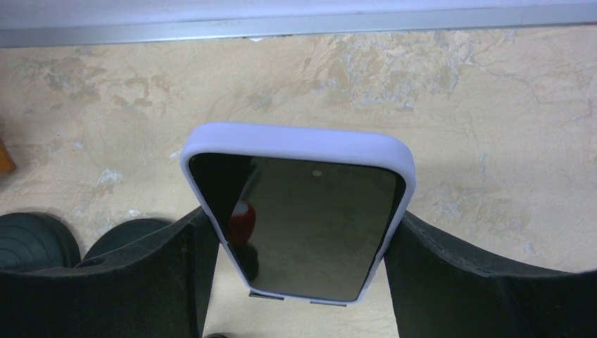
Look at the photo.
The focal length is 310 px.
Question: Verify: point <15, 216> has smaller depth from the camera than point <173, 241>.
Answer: no

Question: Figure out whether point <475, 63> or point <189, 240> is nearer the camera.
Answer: point <189, 240>

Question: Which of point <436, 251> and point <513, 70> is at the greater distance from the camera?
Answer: point <513, 70>

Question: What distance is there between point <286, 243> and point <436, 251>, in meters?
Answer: around 0.068 m

